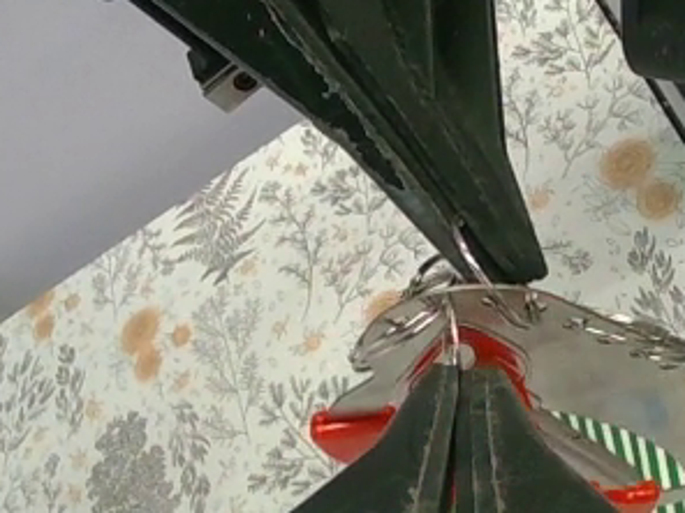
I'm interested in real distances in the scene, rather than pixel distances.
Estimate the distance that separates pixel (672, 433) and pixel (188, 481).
About 56.7 cm.
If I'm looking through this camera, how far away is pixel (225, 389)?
About 72.6 cm.
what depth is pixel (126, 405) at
About 78.9 cm.
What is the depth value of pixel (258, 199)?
About 81.7 cm.
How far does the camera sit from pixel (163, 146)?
About 90.4 cm.
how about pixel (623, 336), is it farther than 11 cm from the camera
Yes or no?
Yes.
